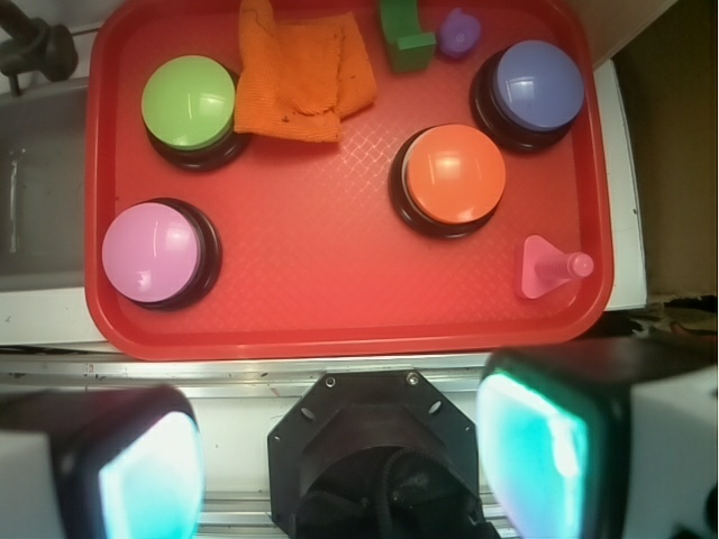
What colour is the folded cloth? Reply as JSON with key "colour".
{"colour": "orange"}
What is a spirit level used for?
A spirit level is used to check whether a surface is perfectly horizontal or vertical.
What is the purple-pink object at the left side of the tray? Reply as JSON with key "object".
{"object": "round push button"}
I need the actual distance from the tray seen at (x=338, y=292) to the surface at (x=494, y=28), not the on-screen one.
~10.1 in.
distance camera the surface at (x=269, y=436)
~10.6 in.
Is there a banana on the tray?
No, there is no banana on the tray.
